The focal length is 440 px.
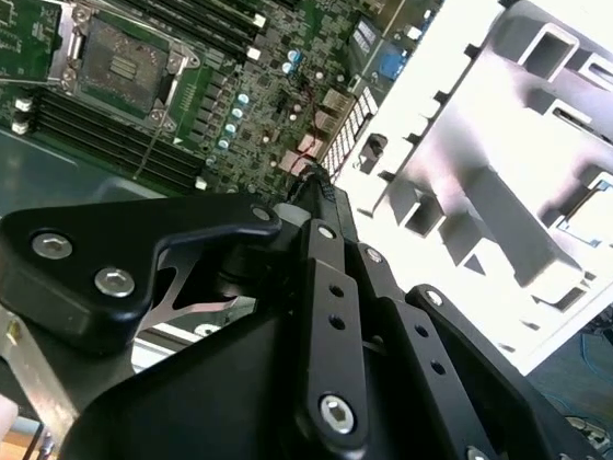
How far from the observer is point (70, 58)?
0.312 m

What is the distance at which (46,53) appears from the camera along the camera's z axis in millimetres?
316

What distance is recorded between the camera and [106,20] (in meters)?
0.302

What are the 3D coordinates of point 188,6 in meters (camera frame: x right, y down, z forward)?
(-0.082, -0.156, 0.298)

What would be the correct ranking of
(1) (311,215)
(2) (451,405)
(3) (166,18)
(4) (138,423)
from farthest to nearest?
(3) (166,18)
(1) (311,215)
(2) (451,405)
(4) (138,423)

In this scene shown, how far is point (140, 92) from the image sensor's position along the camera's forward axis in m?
0.329

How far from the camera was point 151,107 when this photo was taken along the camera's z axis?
334 mm

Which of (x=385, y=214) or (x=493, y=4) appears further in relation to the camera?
(x=385, y=214)

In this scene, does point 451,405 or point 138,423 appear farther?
point 451,405

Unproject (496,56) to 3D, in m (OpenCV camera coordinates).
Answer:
(0.144, -0.131, 0.331)

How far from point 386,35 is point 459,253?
235 mm

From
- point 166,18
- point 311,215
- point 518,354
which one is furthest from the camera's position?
point 518,354

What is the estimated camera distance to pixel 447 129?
0.361m

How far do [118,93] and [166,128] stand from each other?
0.144 ft

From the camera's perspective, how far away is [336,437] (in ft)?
0.202

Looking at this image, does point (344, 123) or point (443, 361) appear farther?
point (344, 123)

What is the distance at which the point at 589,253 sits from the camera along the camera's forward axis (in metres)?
0.428

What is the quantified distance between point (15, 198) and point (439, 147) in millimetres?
327

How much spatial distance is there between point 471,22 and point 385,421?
0.327 metres

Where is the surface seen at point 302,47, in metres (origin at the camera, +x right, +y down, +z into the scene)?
(-0.003, -0.132, 0.314)

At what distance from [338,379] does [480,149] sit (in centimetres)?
34.3

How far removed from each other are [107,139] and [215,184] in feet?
0.309

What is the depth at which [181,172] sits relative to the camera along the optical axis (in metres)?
0.363
